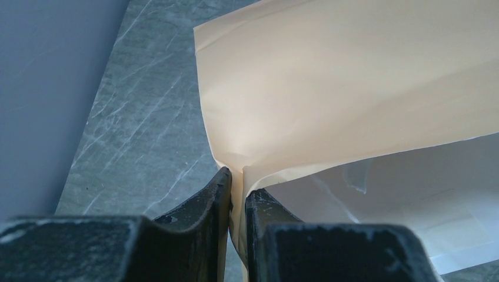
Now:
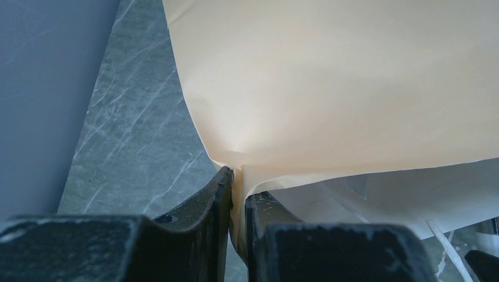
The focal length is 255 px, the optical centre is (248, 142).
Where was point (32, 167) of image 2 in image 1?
[31, 175]
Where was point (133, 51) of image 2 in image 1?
[134, 68]
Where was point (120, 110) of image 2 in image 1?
[119, 121]
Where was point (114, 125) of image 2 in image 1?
[113, 135]
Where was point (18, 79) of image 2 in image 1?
[26, 91]
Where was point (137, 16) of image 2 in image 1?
[138, 36]
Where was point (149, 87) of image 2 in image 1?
[148, 101]
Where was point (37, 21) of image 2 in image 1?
[47, 39]
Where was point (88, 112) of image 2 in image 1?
[87, 123]
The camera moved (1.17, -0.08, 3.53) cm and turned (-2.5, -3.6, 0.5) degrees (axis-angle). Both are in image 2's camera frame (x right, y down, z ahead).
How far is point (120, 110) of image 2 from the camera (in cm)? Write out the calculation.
Same point in image 1: (119, 121)
Lens distortion: small
Corrected for the turn = (119, 121) rotated by (2.5, 3.6, -0.5) degrees = (138, 112)
Disparity in x = 138 - 120 = 18 px
Pixels from centre = 138 - 248 = -110 px
Depth = (focal length × move right - pixels from centre × move ahead) / disparity = (255 × 1.17 - (-110) × 3.53) / 18 = (298.35 - (-388.3)) / 18 = 686.65 / 18 = 38.1 cm
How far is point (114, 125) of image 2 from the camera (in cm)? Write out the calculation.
Same point in image 1: (113, 135)
Lens distortion: small
Corrected for the turn = (113, 135) rotated by (2.5, 3.6, -0.5) degrees = (133, 125)
Disparity in x = 133 - 114 = 19 px
Pixels from centre = 133 - 248 = -115 px
Depth = (focal length × move right - pixels from centre × move ahead) / disparity = (255 × 1.17 - (-115) × 3.53) / 19 = (298.35 - (-405.95)) / 19 = 704.3 / 19 = 37.1 cm
